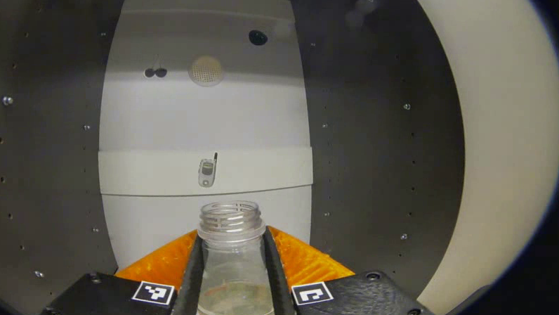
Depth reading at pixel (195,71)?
As far as I can tell, pixel (195,71) is 11.8 inches from the camera.
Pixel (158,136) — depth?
As far as I can tell, pixel (158,136) is 11.0 inches from the camera.
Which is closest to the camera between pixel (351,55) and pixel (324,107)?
The nearer to the camera, of pixel (351,55) and pixel (324,107), is pixel (351,55).
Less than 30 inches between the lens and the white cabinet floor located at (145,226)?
Yes.
